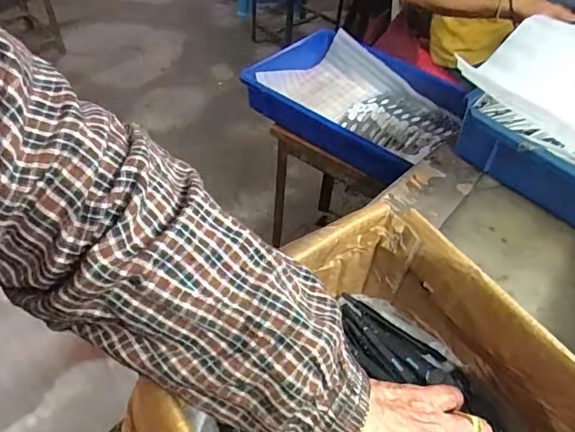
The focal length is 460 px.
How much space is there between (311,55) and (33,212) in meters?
0.944

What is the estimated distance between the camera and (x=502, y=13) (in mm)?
965

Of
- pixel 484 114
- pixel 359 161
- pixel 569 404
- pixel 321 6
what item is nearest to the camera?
pixel 569 404

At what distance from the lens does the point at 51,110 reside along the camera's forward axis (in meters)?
0.200

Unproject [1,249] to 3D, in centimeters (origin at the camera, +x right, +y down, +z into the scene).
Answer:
(-13.1, 1.5, 21.1)

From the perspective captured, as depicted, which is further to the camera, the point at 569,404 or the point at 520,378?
the point at 520,378

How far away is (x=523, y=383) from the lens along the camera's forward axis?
0.322m

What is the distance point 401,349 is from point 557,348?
0.416 ft

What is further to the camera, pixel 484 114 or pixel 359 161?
pixel 359 161

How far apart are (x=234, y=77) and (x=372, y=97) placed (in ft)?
3.344

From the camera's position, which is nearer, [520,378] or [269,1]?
[520,378]

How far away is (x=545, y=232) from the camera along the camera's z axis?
0.547 m

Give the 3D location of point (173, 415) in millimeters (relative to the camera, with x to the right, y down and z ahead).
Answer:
(-58, 101, 234)

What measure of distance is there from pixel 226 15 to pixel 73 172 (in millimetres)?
2545

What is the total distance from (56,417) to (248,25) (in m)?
1.992

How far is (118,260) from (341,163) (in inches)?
28.13

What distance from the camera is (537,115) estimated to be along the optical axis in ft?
1.821

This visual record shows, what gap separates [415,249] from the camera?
34.7 centimetres

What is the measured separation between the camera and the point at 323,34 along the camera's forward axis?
3.430 ft

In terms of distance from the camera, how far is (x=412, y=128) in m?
0.917

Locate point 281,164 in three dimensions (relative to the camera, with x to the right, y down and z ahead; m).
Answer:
(-0.013, -0.114, 1.016)

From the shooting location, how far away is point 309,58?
1055 millimetres

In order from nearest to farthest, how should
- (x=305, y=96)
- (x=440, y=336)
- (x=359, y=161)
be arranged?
(x=440, y=336) < (x=359, y=161) < (x=305, y=96)
